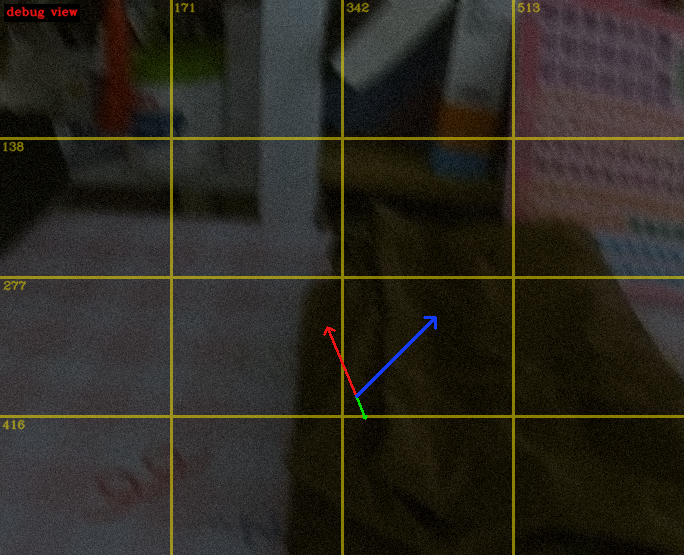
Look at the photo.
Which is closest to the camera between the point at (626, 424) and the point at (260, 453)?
the point at (626, 424)

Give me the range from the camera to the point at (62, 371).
roughly 33.4 cm

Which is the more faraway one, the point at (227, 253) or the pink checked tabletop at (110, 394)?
the point at (227, 253)

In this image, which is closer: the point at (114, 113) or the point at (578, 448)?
the point at (578, 448)

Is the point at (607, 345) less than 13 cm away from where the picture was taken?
no

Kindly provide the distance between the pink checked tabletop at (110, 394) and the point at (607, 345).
roughly 24.1 cm

